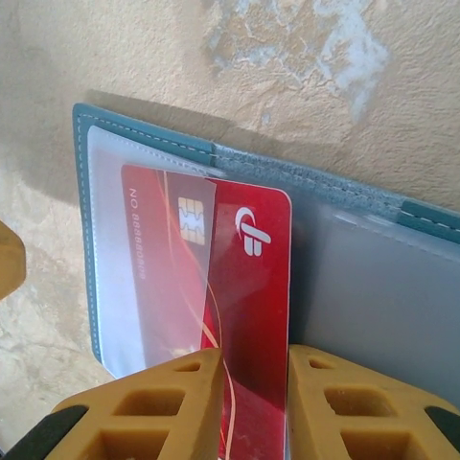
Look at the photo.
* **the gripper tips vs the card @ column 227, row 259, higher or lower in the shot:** lower
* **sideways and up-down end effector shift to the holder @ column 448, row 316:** right 4cm, then up 3cm
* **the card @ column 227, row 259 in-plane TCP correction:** left 1cm, then up 3cm
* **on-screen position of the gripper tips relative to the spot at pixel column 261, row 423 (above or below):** above
